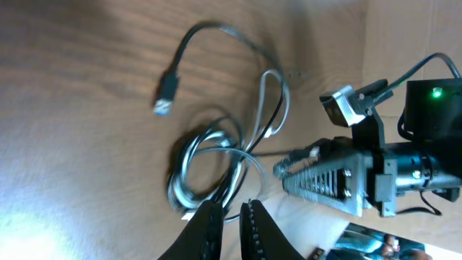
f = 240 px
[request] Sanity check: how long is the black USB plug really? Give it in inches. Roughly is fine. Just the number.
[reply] 2
